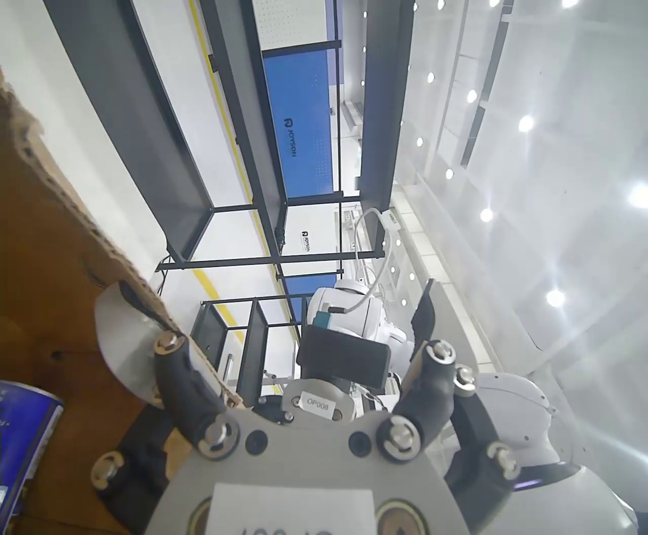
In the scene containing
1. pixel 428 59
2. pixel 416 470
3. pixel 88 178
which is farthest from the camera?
pixel 428 59

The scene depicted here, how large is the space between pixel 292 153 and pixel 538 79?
10.497ft

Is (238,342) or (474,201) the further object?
(474,201)

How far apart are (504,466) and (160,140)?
3.286 ft

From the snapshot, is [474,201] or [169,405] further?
[474,201]

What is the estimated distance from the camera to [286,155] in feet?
9.096

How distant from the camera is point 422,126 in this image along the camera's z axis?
15.300ft

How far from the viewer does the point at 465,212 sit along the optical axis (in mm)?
4335

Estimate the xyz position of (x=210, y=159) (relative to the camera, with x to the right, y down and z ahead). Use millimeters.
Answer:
(-894, -1013, 2151)

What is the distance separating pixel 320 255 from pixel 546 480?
69.6 cm

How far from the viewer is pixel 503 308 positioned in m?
3.695

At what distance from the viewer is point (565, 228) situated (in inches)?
104.89

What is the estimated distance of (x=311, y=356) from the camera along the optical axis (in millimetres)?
176

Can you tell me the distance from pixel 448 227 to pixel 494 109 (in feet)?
6.365

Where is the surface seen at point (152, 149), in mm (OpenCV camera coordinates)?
(-483, -378, 719)

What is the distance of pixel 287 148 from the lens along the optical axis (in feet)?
8.928

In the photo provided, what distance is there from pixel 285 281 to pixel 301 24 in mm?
3200

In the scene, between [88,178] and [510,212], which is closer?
[88,178]

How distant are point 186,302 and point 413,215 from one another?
4941 mm

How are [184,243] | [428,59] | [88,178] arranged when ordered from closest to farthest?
[88,178]
[184,243]
[428,59]

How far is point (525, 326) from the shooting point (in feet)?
11.119

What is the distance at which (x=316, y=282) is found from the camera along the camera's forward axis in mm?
4154

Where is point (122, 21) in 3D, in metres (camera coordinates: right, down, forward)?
(-0.519, -0.695, 0.586)
